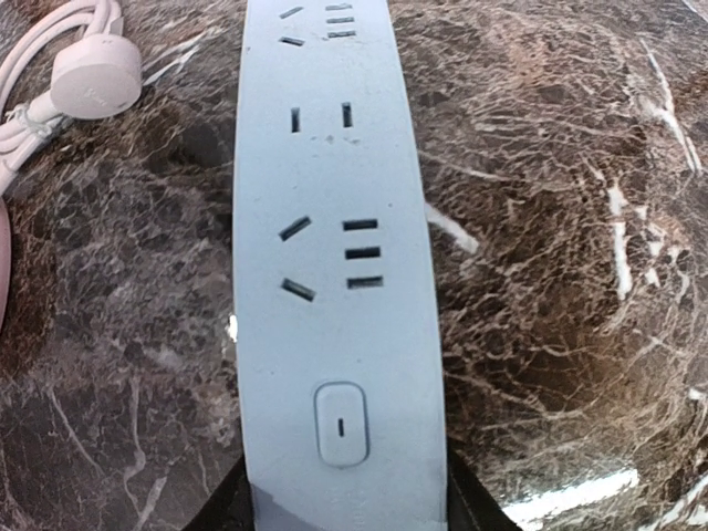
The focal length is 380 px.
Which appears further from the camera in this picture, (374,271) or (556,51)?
(556,51)

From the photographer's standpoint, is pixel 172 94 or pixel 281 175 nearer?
pixel 281 175

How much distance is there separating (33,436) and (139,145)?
12.4 centimetres

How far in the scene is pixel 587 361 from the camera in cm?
9.7

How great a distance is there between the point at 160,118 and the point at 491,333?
0.447 ft

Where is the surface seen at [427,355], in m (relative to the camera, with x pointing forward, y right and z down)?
(0.077, 0.017, 0.019)

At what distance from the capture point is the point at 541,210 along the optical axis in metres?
0.107

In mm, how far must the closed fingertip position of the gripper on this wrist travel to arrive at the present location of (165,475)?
62

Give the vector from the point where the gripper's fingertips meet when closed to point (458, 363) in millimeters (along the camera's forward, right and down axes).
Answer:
(9, 29, -27)

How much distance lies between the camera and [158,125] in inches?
4.90

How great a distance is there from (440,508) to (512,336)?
5.3 centimetres

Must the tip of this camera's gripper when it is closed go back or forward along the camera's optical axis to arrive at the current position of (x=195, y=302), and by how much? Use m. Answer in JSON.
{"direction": "forward", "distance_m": 0.018}

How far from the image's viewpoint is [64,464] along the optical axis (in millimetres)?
103

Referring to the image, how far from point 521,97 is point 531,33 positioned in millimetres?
37

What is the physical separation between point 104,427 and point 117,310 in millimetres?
42

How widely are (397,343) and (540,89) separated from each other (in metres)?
0.108

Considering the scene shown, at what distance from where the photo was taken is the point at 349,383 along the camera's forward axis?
76 millimetres

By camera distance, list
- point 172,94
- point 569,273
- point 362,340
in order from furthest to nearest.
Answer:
point 172,94, point 569,273, point 362,340

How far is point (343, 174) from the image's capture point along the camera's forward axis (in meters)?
0.085

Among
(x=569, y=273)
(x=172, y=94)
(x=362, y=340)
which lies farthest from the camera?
(x=172, y=94)

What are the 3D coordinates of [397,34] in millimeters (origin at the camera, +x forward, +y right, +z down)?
(124, 20, -87)

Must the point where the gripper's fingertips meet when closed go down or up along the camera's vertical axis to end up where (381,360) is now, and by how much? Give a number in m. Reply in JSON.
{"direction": "up", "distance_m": 0.035}

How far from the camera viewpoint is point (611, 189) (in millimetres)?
107

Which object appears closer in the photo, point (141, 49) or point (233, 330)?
point (233, 330)

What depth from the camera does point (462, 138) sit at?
114mm

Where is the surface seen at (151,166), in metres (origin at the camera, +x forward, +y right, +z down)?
(0.121, -0.070, -0.036)

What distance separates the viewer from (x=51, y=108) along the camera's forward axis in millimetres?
108
